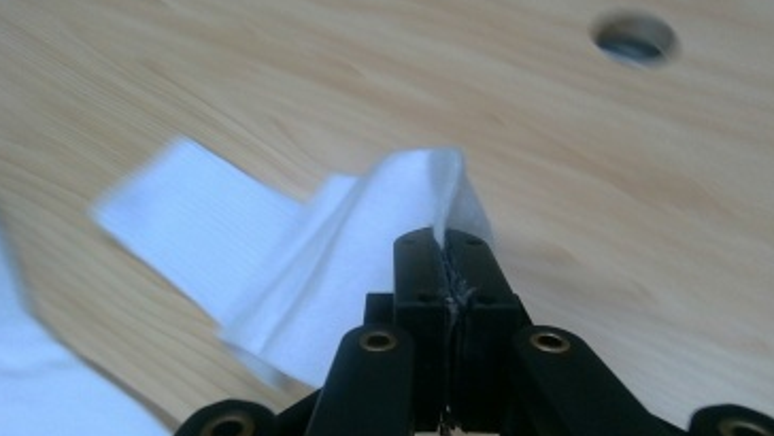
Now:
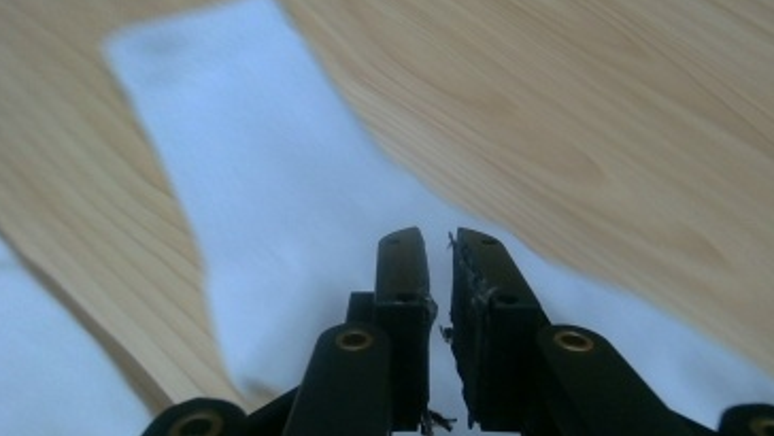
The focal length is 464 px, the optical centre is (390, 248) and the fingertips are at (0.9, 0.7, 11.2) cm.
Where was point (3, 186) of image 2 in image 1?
[61, 310]
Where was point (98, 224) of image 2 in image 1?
[130, 323]
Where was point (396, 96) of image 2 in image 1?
[317, 187]
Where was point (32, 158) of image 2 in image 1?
[78, 286]
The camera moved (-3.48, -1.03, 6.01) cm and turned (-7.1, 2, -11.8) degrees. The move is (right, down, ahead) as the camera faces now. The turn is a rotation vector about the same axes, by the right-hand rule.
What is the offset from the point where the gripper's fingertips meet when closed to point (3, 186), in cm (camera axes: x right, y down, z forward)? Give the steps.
In image 1: (61, 310)
Lens distortion: small
Without the rotation = (61, 310) rotated by (7.1, -2, 11.8) degrees = (36, 182)
Parallax in x = 36 - 3 = 33 px
Pixels from centre = 36 - 390 = -354 px
Depth = (focal length * move right - pixels from centre * move ahead) / parallax = (464 * (-3.48) - (-354) * 6.01) / 33 = (-1614.72 - (-2127.54)) / 33 = 512.82 / 33 = 15.5 cm
Right of the camera = (x - centre x) * depth / focal length = (3 - 390) * 15.5 / 464 = -12.9 cm
Down from the camera = (y - centre y) * depth / focal length = (186 - 248) * 15.5 / 464 = -2.1 cm
From the fingertips = (right, down, depth) - fingertips = (-12.9, -2.1, 15.5) - (0.9, 0.7, 11.2) = (-13.8, -2.8, 4.3) cm
Is that point where the fingertips would close? no
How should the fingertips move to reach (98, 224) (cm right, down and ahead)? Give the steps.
In image 1: (130, 323)
Lens distortion: small
Without the rotation = (130, 323) rotated by (7.1, -2, 11.8) degrees = (106, 209)
Parallax in y = 209 - 224 = -15 px
Pixels from centre = 209 - 248 = -39 px
Depth = (focal length * move down - pixels from centre * move ahead) / parallax = (464 * (-1.03) - (-39) * 6.01) / (-15) = (-477.92 - (-234.39)) / (-15) = -243.53 / (-15) = 16.2 cm
Right of the camera = (x - centre x) * depth / focal length = (98 - 390) * 16.2 / 464 = -10.2 cm
Down from the camera = (y - centre y) * depth / focal length = (224 - 248) * 16.2 / 464 = -0.8 cm
From the fingertips = (right, down, depth) - fingertips = (-10.2, -0.8, 16.2) - (0.9, 0.7, 11.2) = (-11.1, -1.5, 5.0) cm
Is that point where the fingertips would close? no
